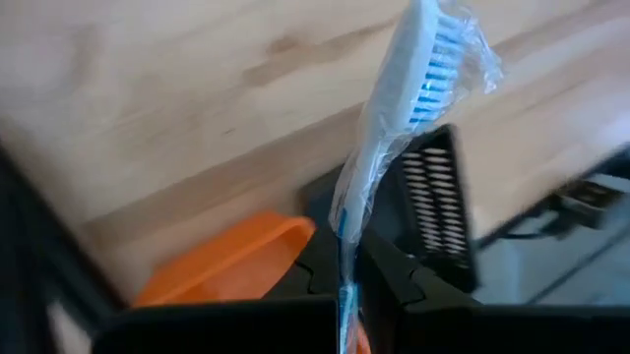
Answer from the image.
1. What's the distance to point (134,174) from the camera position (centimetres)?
18.7 centimetres
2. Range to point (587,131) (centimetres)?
35.1 centimetres
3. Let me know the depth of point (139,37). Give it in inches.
6.6 inches
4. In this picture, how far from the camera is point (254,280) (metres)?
0.237 metres
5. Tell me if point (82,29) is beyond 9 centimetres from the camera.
Yep
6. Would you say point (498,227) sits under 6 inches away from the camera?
Nope
